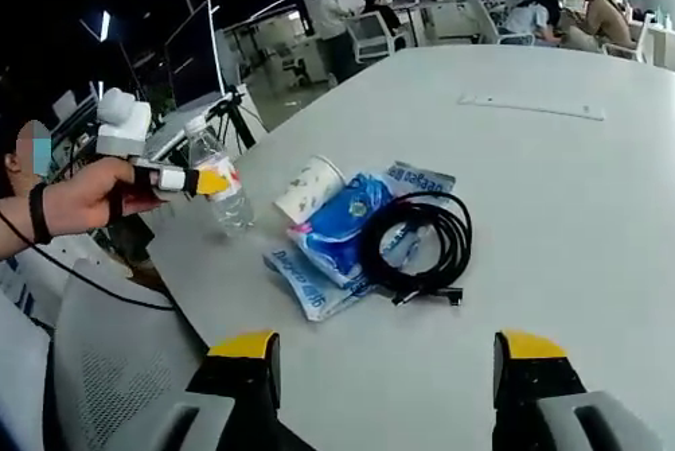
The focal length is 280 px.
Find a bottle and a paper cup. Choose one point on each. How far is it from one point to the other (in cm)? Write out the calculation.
Bottle: at (229, 203), depth: about 33.9 cm
Paper cup: at (319, 179), depth: about 33.1 cm
Offset in the image plane: about 13.0 cm
Depth offset = 33.9 - 33.1 = 0.8 cm
Total distance = sqrt(offset in the image plane^2 + depth offset^2) = sqrt(13.0^2 + 0.8^2) = 13.0 cm
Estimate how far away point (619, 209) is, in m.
0.236
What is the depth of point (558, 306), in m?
0.191
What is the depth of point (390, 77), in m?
0.776
